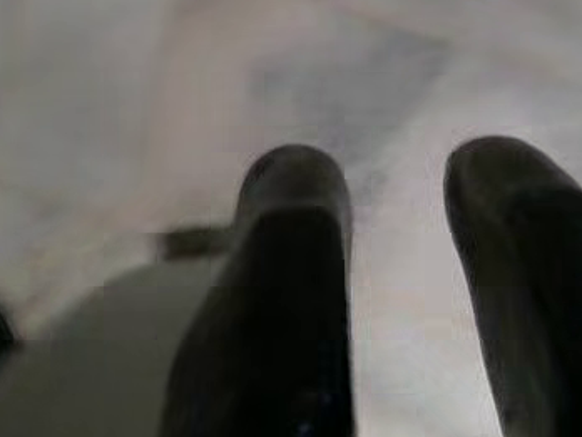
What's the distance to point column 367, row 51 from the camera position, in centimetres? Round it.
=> Looks like 62 centimetres.
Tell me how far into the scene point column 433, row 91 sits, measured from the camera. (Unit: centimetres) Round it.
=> Its depth is about 62 centimetres.
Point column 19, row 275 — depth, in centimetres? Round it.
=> Estimated at 65 centimetres.
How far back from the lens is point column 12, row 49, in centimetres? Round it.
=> 66 centimetres or so.
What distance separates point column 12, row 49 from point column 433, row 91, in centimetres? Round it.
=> approx 41 centimetres
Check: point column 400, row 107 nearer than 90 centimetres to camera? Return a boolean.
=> True
